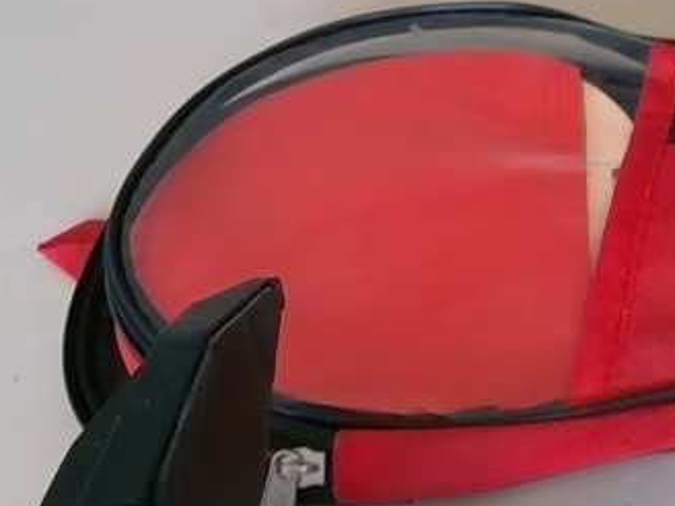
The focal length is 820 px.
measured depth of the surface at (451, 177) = 10.2 in
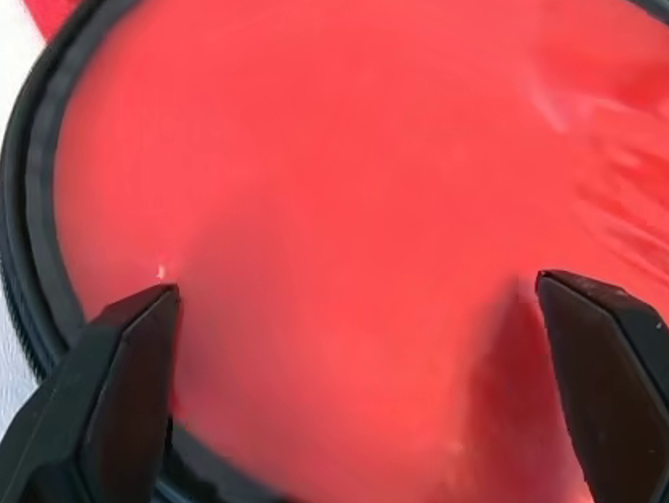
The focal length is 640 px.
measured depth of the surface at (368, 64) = 6.0 in
